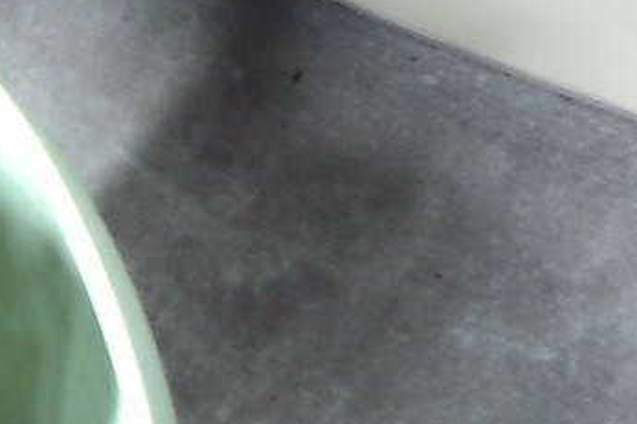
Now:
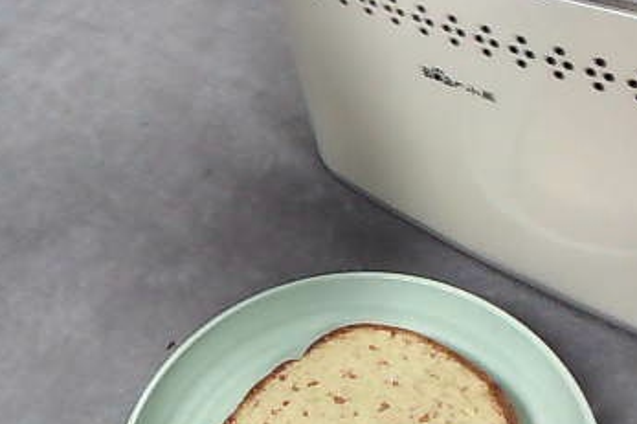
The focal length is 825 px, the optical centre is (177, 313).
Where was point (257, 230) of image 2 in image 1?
[98, 32]
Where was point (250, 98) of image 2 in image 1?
out of view
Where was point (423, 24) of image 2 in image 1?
out of view
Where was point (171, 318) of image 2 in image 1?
out of view
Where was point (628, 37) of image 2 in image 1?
out of view
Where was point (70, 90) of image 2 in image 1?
out of view
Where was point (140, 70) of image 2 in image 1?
out of view
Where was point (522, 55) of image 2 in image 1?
out of view
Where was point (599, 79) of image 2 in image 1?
out of view
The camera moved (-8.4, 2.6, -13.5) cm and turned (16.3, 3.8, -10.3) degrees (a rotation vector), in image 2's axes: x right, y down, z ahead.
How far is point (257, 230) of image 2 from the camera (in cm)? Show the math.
In image 1: (98, 32)
Lens distortion: small
Corrected for the turn = (98, 32) rotated by (-16.3, -3.8, 10.3) degrees = (77, 261)
Shift in x = 77 - 257 = -180 px
Pixels from centre = 77 - 177 = -100 px
Depth = (focal length * move right - pixels from centre * move ahead) / shift = (825 * (-8.4) - (-100) * (-13.5)) / (-180) = (-6930 - 1350) / (-180) = -8280 / (-180) = 46.0 cm
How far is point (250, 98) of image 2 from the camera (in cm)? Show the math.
In image 1: out of view, so can't triangulate
Depth by eye ~ 52.6 cm
